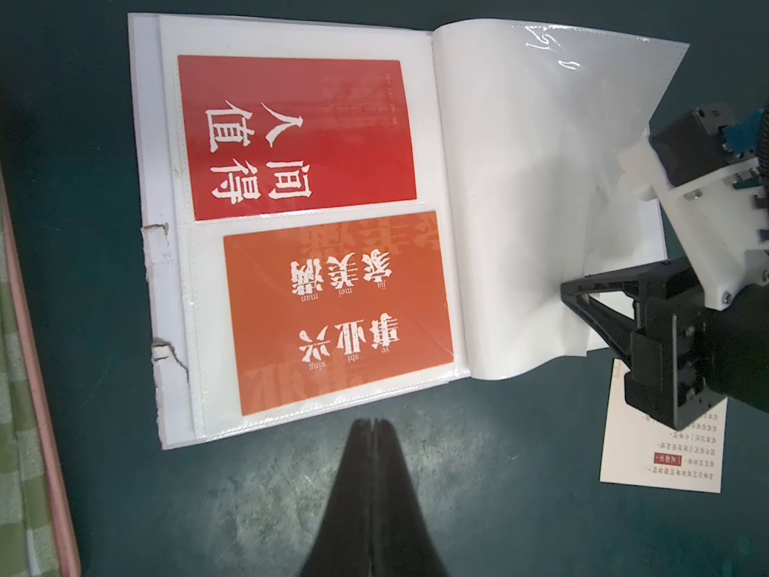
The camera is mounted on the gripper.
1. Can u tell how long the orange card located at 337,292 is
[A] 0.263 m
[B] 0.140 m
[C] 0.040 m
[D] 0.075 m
B
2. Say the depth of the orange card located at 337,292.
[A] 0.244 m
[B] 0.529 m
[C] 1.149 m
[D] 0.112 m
A
